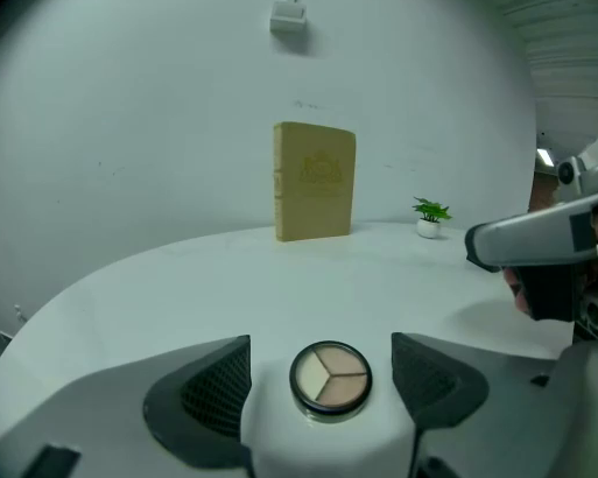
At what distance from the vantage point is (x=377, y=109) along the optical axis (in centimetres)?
42.0

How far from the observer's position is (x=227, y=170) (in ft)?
1.39

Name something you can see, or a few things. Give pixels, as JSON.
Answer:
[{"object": "makeup", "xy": [330, 377]}]

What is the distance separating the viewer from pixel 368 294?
187mm

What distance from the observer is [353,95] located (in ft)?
1.31

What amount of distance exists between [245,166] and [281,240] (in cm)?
22.4

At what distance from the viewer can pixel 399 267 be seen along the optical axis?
24.0 centimetres

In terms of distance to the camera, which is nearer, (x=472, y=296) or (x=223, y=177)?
(x=472, y=296)

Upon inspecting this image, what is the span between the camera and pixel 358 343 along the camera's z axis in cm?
12.5

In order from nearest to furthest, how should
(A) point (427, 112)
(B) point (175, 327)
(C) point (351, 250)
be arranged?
(B) point (175, 327) → (C) point (351, 250) → (A) point (427, 112)

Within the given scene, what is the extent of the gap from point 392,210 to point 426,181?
18.3cm

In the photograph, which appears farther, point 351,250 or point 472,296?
point 351,250

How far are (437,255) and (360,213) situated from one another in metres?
0.28

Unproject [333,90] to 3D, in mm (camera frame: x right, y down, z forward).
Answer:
(81, -404, 391)

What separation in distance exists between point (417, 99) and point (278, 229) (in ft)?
2.04

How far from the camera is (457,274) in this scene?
20.4cm

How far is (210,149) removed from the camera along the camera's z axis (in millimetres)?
400

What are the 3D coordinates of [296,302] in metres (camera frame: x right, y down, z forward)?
(-0.003, 0.068, 0.183)
